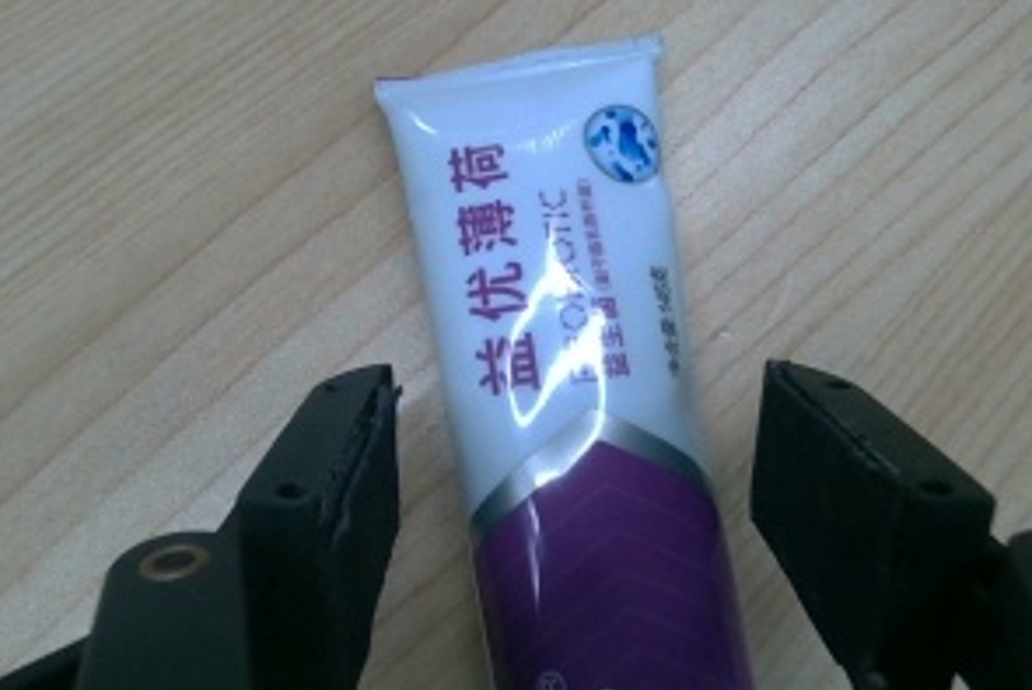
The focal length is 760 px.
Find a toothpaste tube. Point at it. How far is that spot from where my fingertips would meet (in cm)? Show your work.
Where the fingertips would meet: at (565, 429), depth ≈ 11.4 cm
Toothpaste tube: at (522, 131), depth ≈ 11.2 cm
Forward = object depth - fingertip depth = 11.2 - 11.4 = -0.2 cm
Right of the fingertips ≈ -0.6 cm
Down from the fingertips ≈ -4.4 cm
Straight-line distance = √(forward² + right² + down²) = √((-0.2)² + (-0.6)² + (-4.4)²) = 4.4 cm
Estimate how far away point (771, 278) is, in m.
0.122
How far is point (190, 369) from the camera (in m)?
0.120
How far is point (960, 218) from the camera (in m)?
0.123
